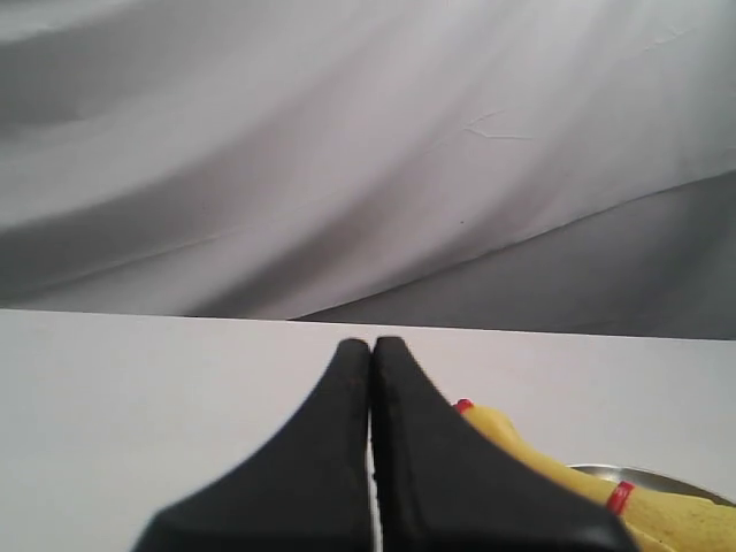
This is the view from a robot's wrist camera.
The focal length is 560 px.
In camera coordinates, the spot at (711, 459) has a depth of five hundred one millimetres.
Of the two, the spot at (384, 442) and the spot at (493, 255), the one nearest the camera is the spot at (384, 442).
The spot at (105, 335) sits seven hundred seven millimetres from the camera.
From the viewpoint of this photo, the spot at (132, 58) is eight hundred forty-nine millimetres away.
